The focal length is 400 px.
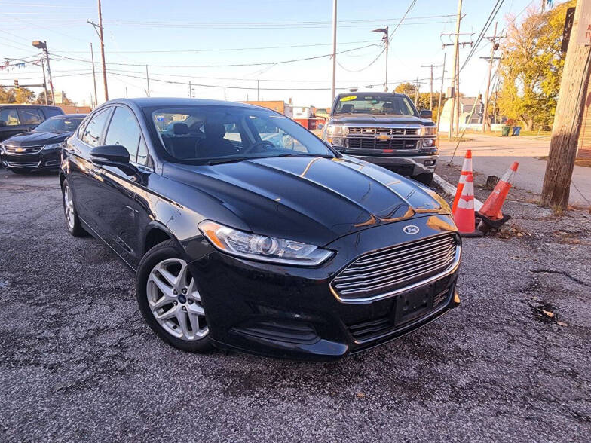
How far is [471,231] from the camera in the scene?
5020mm

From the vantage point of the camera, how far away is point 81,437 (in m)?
1.88

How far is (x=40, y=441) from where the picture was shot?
1.85 meters

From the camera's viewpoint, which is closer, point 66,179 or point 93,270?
point 93,270

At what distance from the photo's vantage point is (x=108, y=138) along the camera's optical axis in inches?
146

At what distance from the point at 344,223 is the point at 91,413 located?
161cm

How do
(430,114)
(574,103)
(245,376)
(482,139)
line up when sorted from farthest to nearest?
(482,139) > (430,114) > (574,103) > (245,376)

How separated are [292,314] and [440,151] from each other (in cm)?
1941

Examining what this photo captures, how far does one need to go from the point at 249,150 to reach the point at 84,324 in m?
1.79

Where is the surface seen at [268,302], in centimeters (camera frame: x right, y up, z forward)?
(-13, -41, 203)

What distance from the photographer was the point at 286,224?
82.0 inches

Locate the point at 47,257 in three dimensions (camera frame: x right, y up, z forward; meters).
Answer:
(-2.61, -0.38, 4.23)

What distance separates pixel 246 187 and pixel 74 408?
1.48 metres

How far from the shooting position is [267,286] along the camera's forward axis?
6.58 ft

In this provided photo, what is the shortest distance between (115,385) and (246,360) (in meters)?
0.74

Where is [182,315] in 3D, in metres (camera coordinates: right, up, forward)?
(-0.69, -0.57, 2.44)

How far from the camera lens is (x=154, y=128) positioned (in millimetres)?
3058

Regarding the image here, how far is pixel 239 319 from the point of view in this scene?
6.89 ft

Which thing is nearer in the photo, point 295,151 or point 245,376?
point 245,376

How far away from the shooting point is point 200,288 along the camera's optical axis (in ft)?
7.24

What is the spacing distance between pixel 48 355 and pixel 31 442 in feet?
2.48

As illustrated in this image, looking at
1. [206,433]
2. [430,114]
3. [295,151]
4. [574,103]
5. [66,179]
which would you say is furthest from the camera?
[430,114]

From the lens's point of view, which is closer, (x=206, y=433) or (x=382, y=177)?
(x=206, y=433)
